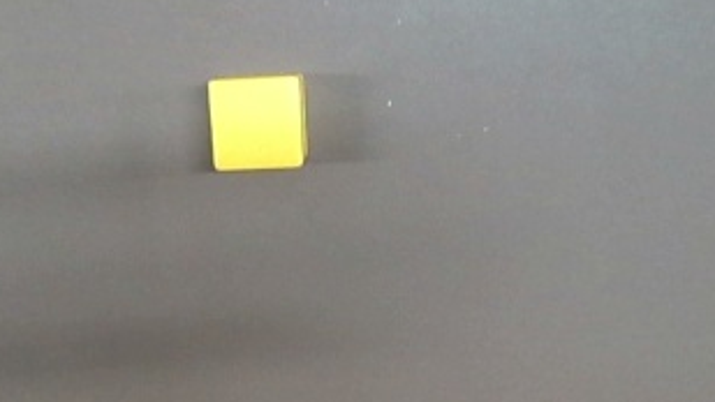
the yellow block width estimate: 54 millimetres.
